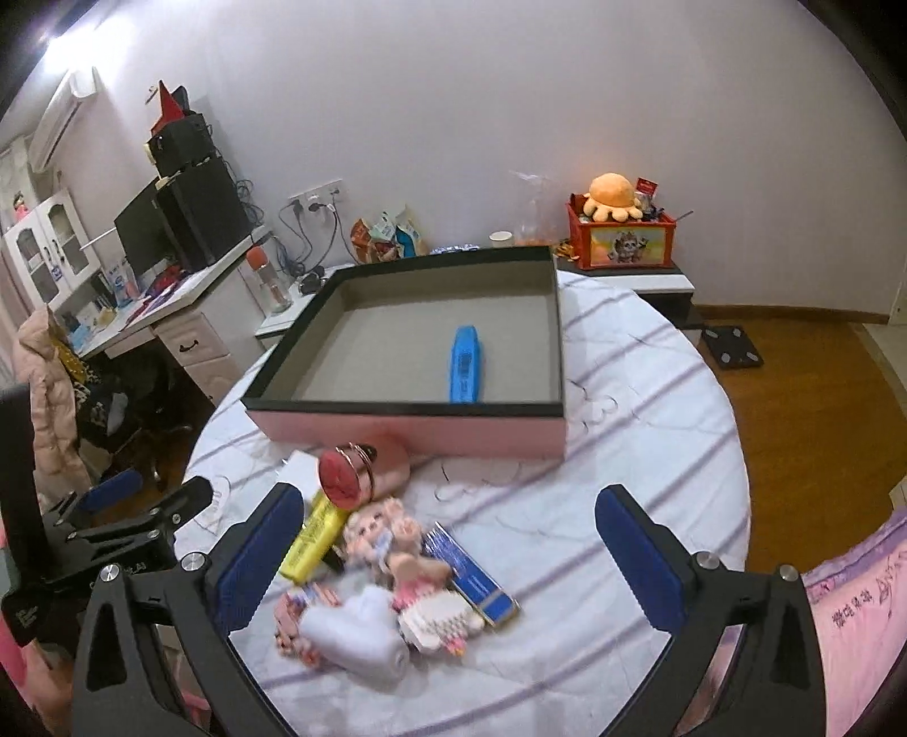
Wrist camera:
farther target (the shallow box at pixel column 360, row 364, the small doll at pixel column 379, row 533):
the shallow box
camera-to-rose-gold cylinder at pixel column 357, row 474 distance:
21 cm
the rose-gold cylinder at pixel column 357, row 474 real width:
4 cm
